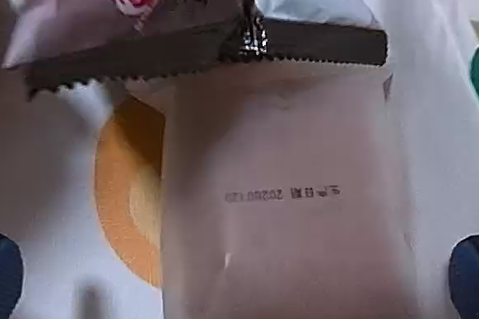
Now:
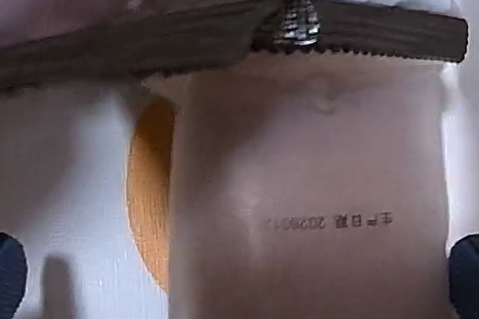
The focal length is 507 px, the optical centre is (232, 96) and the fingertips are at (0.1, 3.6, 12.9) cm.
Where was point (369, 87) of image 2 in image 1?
[317, 87]
